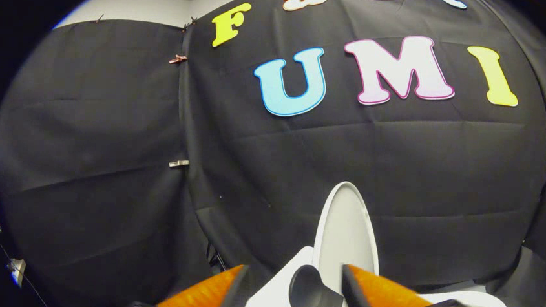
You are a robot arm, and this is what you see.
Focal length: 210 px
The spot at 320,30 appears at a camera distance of 756 mm.
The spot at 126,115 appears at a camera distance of 895 mm.
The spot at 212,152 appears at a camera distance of 1067 mm.
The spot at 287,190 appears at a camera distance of 863 mm.
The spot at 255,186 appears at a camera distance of 947 mm.
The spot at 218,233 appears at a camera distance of 1098 mm.
